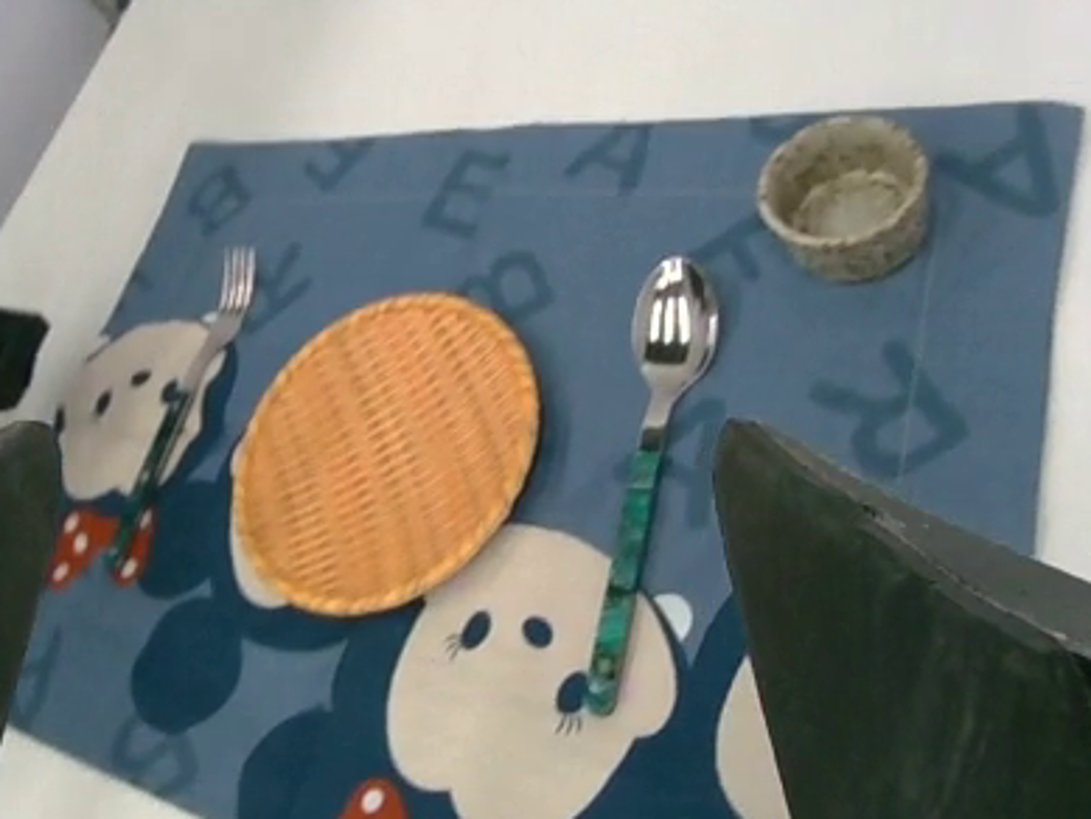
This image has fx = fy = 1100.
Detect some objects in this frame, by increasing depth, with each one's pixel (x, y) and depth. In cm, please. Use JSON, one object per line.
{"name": "spoon with green handle", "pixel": [674, 323], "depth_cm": 51.4}
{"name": "fork with green handle", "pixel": [236, 293], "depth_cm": 71.5}

